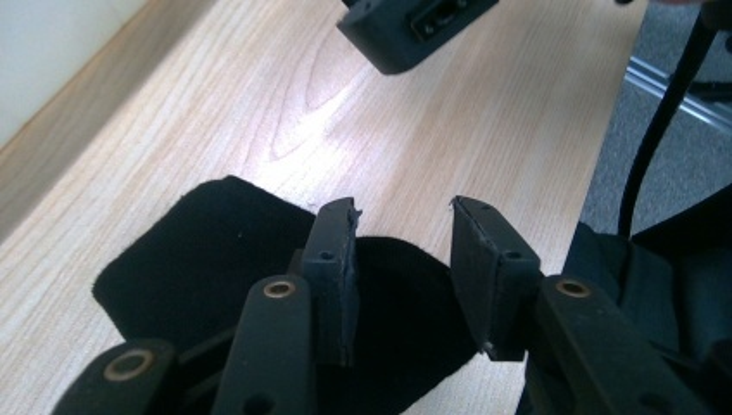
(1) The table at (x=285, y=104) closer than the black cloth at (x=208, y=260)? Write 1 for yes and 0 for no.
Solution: 0
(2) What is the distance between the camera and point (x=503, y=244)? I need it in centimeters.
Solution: 8.0
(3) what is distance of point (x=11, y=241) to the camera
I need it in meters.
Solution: 0.138
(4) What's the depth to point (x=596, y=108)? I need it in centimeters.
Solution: 19.5
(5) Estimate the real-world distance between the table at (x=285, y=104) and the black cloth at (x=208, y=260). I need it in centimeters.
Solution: 8.0
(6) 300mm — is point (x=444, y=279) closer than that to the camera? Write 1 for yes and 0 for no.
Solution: 1
